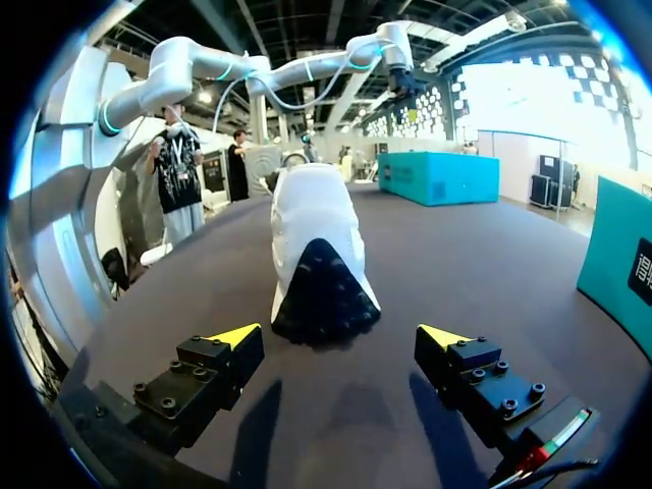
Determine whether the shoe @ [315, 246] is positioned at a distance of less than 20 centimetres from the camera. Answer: yes
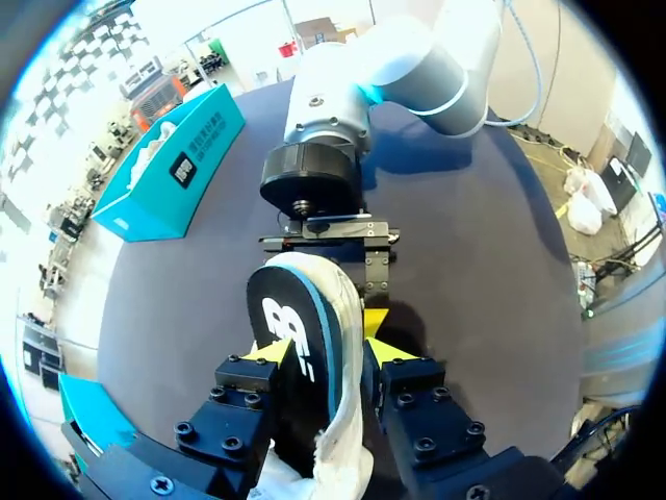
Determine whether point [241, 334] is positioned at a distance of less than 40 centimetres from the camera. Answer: yes
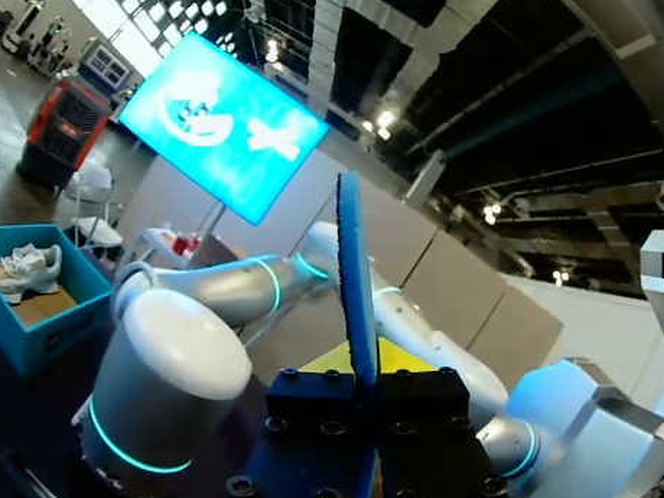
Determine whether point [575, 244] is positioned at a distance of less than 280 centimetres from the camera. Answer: no
